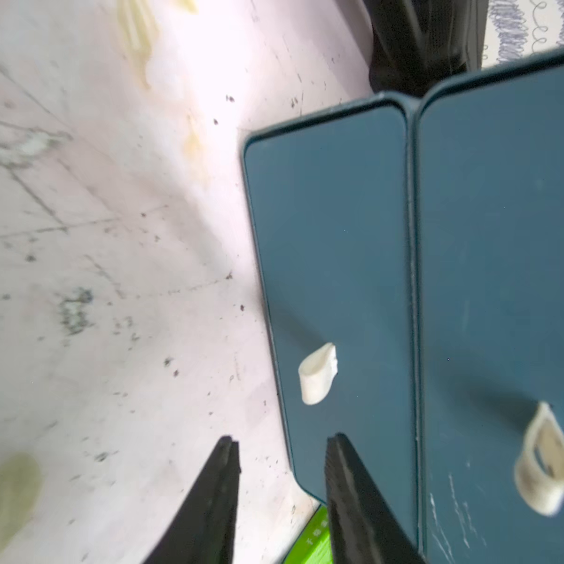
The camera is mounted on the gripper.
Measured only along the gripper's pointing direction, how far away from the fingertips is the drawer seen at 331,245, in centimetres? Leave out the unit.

5.1

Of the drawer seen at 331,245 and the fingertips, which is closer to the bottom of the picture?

the fingertips

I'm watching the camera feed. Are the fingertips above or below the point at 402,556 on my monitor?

above

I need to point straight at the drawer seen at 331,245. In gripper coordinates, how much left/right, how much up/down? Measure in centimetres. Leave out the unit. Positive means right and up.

[1.8, 4.3]

